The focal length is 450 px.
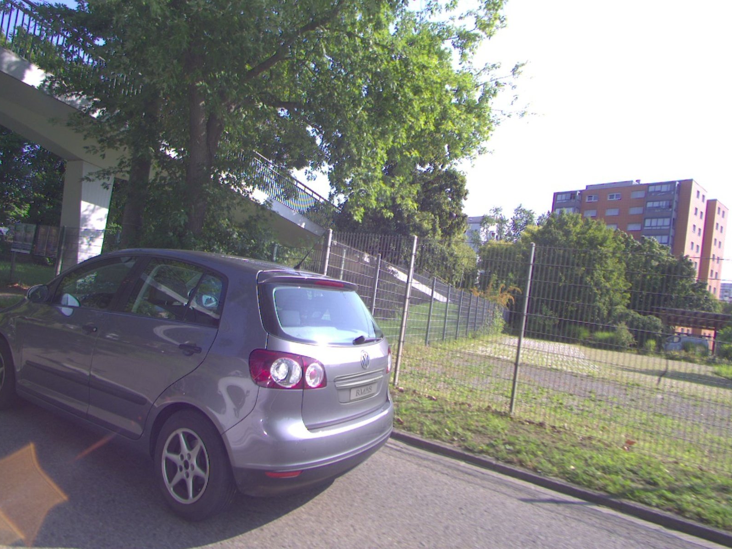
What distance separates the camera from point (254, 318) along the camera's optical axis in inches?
147

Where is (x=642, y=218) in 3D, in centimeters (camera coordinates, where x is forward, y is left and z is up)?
(7611, -4517, 869)

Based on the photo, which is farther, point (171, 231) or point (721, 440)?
point (171, 231)

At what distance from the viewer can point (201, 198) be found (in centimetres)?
807

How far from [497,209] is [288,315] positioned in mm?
77638

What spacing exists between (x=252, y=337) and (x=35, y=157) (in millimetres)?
28959

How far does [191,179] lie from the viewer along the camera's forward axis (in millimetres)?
8573

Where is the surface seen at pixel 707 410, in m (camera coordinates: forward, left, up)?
(9.92, -7.30, -2.80)

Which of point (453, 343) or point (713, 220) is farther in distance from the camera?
point (713, 220)

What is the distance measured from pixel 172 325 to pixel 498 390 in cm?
681

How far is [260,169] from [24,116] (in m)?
6.82

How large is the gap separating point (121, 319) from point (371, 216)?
17.6m

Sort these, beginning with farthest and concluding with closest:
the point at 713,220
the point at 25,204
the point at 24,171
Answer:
the point at 713,220
the point at 25,204
the point at 24,171

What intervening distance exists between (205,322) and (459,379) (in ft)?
21.5

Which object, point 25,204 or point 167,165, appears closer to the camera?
point 167,165

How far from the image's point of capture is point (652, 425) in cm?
708

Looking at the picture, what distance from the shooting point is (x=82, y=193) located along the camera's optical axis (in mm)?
12553

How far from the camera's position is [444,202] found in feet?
62.2

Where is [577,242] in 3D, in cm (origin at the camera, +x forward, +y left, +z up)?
(4179, -1906, 280)

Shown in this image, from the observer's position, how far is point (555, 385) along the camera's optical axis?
402 inches

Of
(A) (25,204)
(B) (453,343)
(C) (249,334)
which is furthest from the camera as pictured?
(A) (25,204)

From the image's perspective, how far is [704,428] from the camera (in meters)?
7.47

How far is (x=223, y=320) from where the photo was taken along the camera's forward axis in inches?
129
